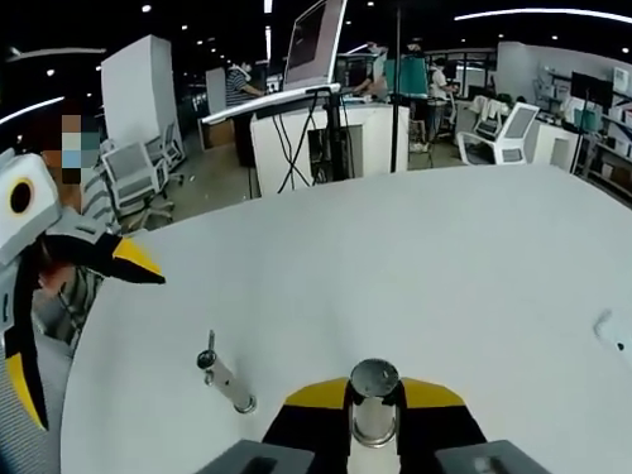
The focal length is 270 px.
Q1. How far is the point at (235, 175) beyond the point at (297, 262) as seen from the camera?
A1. about 298.0 cm

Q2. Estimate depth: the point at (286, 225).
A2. about 37.7 cm

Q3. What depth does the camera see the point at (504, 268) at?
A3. about 24.6 cm

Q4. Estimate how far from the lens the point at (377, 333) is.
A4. about 20.6 cm

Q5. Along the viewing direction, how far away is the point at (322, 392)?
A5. about 9.4 cm

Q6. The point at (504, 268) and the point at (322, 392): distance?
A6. about 26.1 cm

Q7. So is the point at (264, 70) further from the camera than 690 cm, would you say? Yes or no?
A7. no

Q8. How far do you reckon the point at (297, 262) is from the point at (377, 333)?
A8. about 12.9 cm

